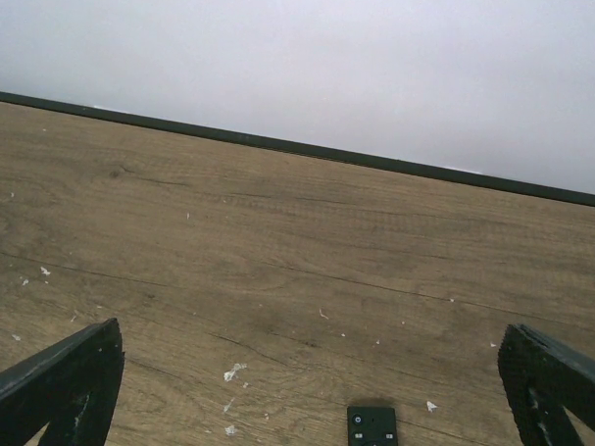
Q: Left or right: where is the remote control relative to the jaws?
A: Right.
